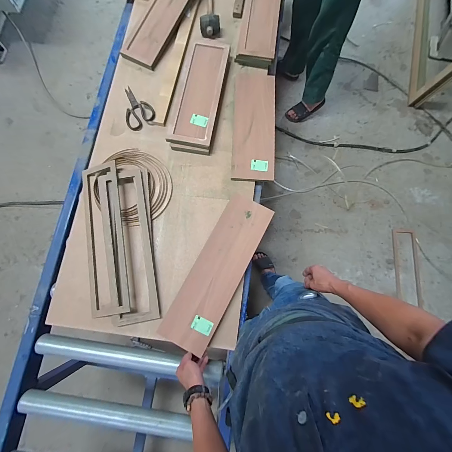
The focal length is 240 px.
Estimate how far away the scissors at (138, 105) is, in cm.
89.2
